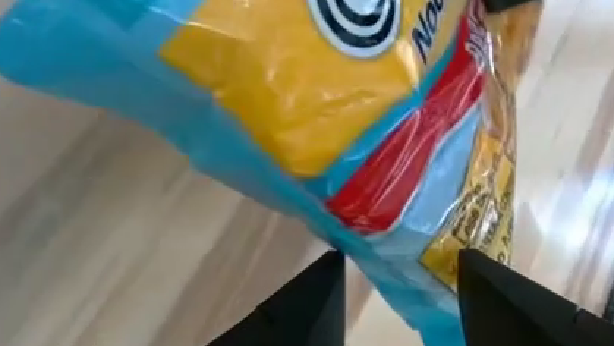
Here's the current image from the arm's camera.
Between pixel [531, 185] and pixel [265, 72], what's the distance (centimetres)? approx 26.9 centimetres
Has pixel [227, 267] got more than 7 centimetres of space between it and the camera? Yes.
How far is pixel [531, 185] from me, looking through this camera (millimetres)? Estimated at 299 millimetres.
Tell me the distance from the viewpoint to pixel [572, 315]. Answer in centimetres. Maybe 6.8 centimetres.
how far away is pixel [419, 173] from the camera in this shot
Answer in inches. Maybe 4.0 inches.
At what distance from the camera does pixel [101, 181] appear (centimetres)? Roughly 12.8 centimetres from the viewpoint.
